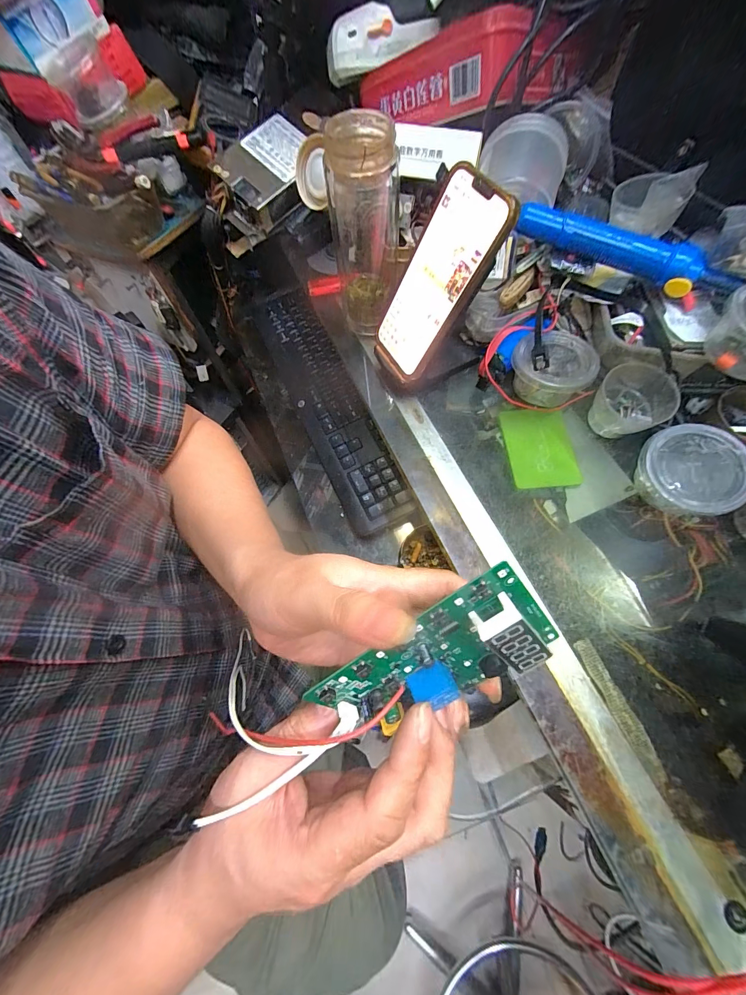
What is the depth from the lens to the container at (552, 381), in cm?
35.6
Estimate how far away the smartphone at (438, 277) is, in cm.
33.2
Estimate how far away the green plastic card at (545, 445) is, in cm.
38.2
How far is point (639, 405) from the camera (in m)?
0.314
